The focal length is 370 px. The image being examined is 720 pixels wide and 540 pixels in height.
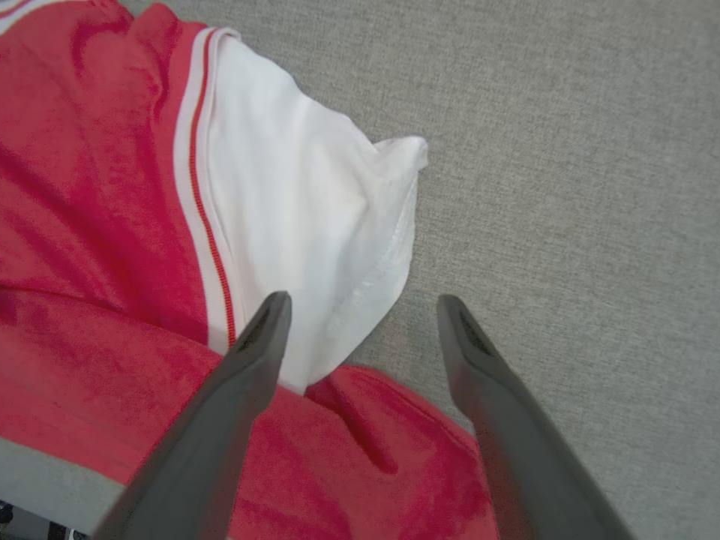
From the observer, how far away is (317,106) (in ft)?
0.466

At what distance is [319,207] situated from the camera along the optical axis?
0.137 meters

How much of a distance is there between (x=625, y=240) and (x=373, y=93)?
119mm

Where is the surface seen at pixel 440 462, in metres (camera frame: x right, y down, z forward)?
(0.033, 0.078, 0.149)

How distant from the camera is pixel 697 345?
0.153m

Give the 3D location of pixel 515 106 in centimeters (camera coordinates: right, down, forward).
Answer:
(6.3, -6.6, 14.9)

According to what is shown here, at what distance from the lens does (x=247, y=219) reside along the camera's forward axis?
0.463ft

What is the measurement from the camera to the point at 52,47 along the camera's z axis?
14.1cm

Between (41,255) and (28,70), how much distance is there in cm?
8.0

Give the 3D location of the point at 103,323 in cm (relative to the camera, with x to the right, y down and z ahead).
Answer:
(-10.5, 2.2, 14.5)

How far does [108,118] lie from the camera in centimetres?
14.1

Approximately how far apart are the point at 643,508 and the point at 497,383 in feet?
0.495

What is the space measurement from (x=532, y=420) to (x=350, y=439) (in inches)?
3.82

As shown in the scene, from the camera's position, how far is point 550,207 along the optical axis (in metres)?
0.150

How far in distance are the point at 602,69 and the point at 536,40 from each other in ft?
0.097

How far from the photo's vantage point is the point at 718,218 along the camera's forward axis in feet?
0.493

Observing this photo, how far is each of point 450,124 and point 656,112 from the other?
85mm

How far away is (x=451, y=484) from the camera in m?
0.149
